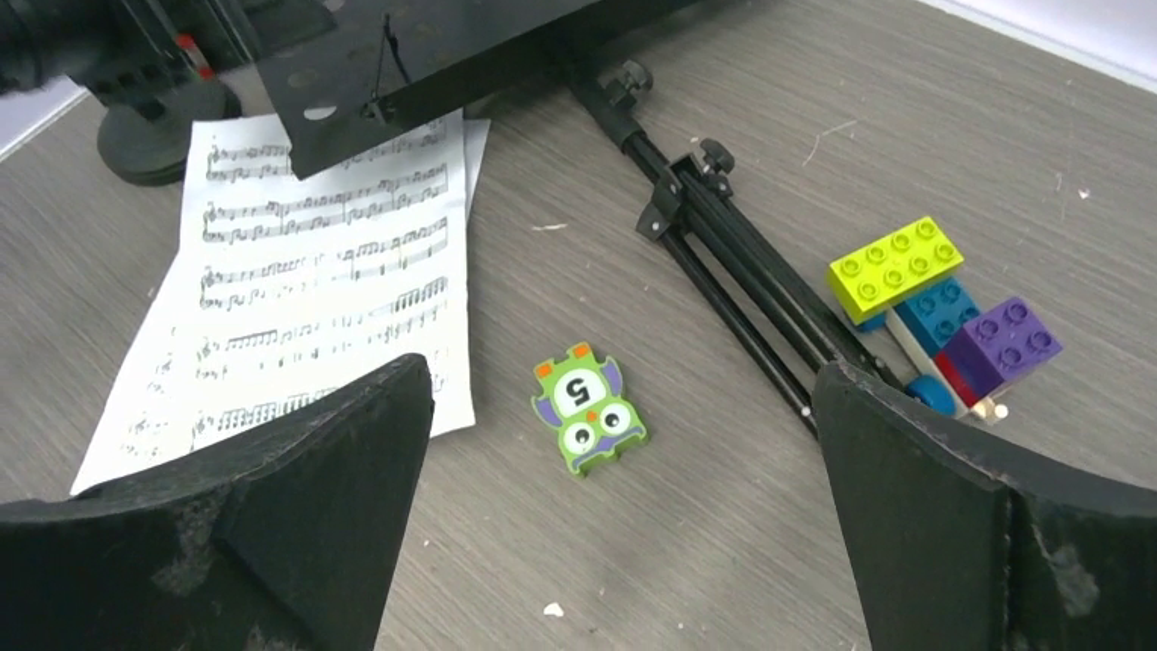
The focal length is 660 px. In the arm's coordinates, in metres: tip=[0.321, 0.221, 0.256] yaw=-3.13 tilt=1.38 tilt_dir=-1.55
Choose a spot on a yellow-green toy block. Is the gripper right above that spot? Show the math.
Yellow-green toy block: at (912, 258)
Spot straight below the gripper: (665, 540)
Gap right in the image ≈ 0.135 m
Gap up in the image ≈ 0.125 m
Image right, in the arm's axes = (cos(yaw), sin(yaw)) = (cos(-3.13), sin(-3.13)) = (-1.000, -0.012)
Image up, in the arm's axes = (-sin(yaw), cos(yaw)) = (0.012, -1.000)
Move = gap right · image right + gap up · image up = 0.135 · (-1.000, -0.012) + 0.125 · (0.012, -1.000) = (-0.134, -0.127) m
Goal = tip + move = (0.321, 0.221) + (-0.134, -0.127) = (0.187, 0.094) m
Distance to move = √((-0.134)² + (-0.127)²) = 0.185 m
Lined up (within 0.02 m)? 0.185 ≥ 0.02, so no
